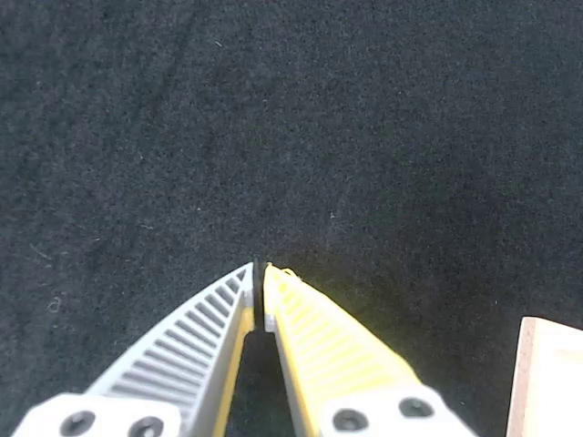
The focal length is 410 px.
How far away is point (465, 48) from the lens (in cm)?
19.6

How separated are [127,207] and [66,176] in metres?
0.024

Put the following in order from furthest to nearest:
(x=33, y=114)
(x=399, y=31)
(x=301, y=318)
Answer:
(x=399, y=31) → (x=33, y=114) → (x=301, y=318)

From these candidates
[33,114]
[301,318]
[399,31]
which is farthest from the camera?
[399,31]

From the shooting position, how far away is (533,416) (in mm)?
155

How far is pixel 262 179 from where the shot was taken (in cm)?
16.5

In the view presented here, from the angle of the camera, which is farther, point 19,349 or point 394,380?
point 19,349

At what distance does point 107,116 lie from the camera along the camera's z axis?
0.526 ft

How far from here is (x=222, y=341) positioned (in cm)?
9.8

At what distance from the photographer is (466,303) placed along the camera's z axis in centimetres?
16.8

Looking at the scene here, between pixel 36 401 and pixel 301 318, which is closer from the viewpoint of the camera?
pixel 301 318

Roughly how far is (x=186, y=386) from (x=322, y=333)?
35 millimetres

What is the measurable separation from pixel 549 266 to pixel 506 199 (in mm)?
33

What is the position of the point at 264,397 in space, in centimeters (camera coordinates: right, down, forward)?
(-0.6, 6.5, 14.7)

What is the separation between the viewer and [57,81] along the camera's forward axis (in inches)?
6.29

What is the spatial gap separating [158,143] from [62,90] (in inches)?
1.62

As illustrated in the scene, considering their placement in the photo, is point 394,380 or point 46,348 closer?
point 394,380

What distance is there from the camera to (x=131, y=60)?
0.547 ft

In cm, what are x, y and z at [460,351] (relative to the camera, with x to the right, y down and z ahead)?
(7.0, 5.4, 16.3)

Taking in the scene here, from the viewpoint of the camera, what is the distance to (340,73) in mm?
182

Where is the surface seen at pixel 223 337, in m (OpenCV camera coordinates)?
(-0.014, 0.030, 0.099)

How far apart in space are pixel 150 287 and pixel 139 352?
0.191ft
